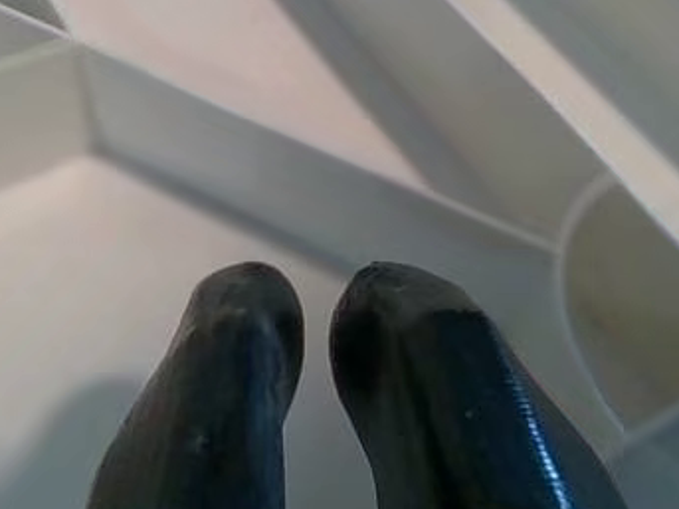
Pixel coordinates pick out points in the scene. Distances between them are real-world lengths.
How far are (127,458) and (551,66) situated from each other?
5.02 inches

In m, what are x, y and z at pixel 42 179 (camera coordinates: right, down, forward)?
(-0.057, -0.014, 0.148)

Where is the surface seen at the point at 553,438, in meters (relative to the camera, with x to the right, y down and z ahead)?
(0.017, 0.015, 0.067)

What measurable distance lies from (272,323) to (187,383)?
0.048 ft

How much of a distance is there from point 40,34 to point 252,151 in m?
0.048

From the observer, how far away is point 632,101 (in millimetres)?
161

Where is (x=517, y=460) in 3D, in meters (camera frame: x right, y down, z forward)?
(0.013, 0.016, 0.064)

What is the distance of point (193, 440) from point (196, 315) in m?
0.022

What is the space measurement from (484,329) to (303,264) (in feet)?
0.221

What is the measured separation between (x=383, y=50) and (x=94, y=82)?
0.059 metres

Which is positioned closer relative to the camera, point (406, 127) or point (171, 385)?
point (171, 385)

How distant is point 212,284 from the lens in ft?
0.307

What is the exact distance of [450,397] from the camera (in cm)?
6.9

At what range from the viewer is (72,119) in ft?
0.480

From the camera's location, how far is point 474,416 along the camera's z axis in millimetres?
67

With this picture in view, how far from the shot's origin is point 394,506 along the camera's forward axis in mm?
77

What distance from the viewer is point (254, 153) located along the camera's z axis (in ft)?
0.476

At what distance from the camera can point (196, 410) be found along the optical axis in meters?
0.067

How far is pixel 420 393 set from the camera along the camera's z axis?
0.072 m
